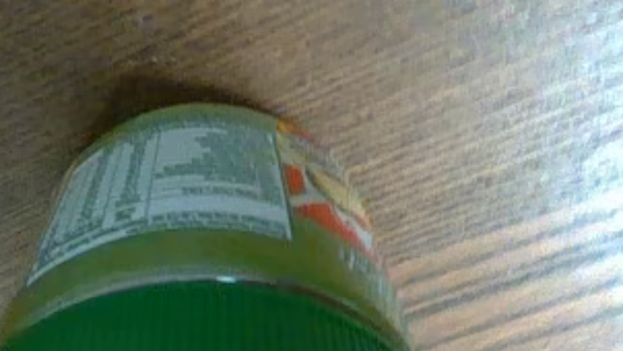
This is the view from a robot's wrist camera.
Question: Compared with the spot at (283, 32), is the spot at (145, 149) closer to the camera?
Answer: yes

Question: what's the real distance the spot at (582, 15) to the spot at (549, 9)
Answer: 0.3 inches

Question: If you stretched a string from the spot at (283, 32) straight to the spot at (145, 149), how long would it be?
Answer: 1.5 inches

Question: What's the depth of the spot at (194, 151) in this frame?
Answer: 4.2 inches

Question: Which of the spot at (549, 9) or the spot at (166, 170) is the shorter distance from the camera?
Answer: the spot at (166, 170)

Question: What depth would a depth sensor at the camera report for the spot at (432, 201)?
Answer: 5.9 inches

